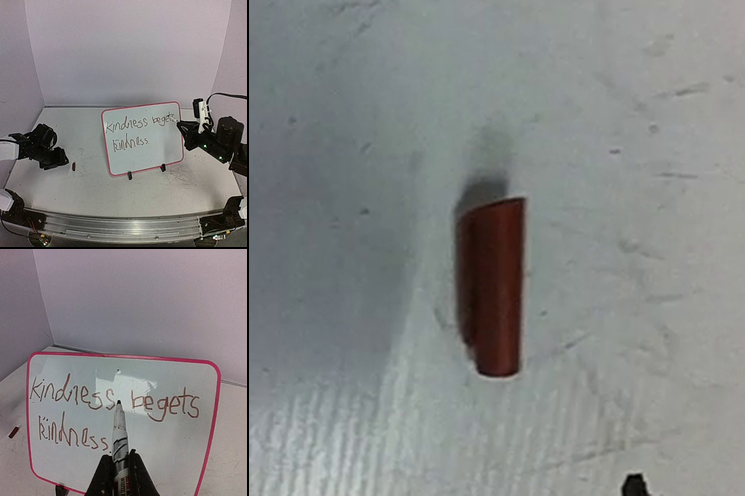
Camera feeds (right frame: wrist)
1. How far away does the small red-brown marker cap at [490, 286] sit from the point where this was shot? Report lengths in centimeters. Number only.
15.8
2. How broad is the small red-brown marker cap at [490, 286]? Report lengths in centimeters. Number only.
1.6
